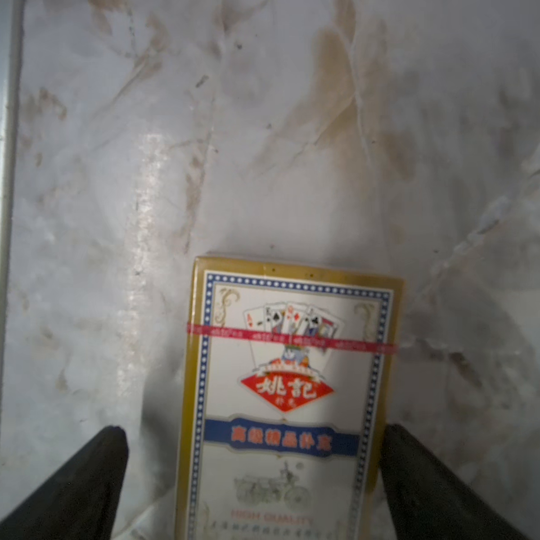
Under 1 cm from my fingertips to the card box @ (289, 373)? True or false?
false
